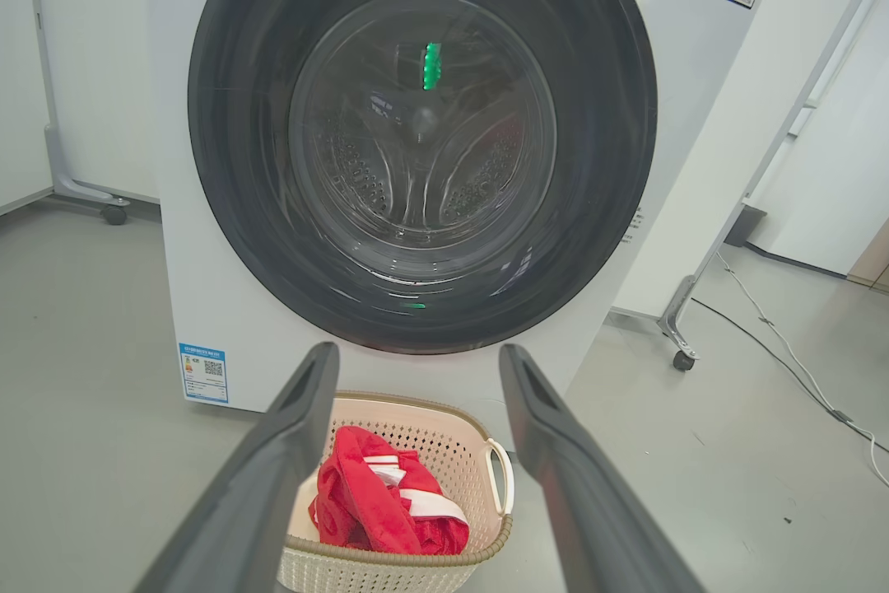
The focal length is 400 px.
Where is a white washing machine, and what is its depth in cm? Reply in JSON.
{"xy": [423, 149], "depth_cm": 47.5}
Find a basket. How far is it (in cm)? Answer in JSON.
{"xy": [427, 427], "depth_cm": 59.9}
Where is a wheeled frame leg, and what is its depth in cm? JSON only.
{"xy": [686, 357], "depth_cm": 115.3}
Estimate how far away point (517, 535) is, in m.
0.603
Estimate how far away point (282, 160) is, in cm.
46.0
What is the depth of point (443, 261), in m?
0.532
